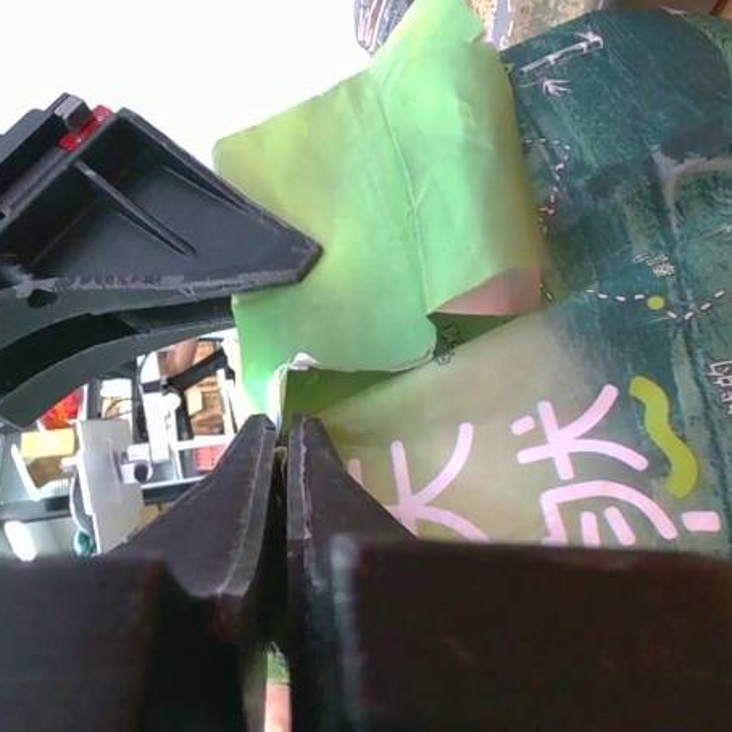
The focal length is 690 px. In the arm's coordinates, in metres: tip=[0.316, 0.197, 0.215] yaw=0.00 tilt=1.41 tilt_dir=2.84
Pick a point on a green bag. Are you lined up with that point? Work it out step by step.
Green bag: at (716, 410)
Where the gripper would land if lowered vertically: (503, 396)
Gap right in the image ≈ 0.024 m
Gap up in the image ≈ 0.010 m, after correcting for the viewing angle (in raw pixels, the point is below the landing spot)
Image right, in the arm's axes = (cos(yaw), sin(yaw)) = (cos(0.00), sin(0.00)) = (1.000, 0.000)
Image up, in the arm's axes = (-sin(yaw), cos(yaw)) = (0.000, 1.000)
Move = gap right × image right + gap up × image up = 0.024 × (1.000, 0.000) + 0.010 × (0.000, 1.000) = (0.024, 0.010) m
Target = tip + move = (0.316, 0.197) + (0.024, 0.010) = (0.340, 0.207) m
Distance to move = √(0.024² + 0.010²) = 0.026 m
Lined up (within 0.02 m)? 0.026 ≥ 0.02, so no
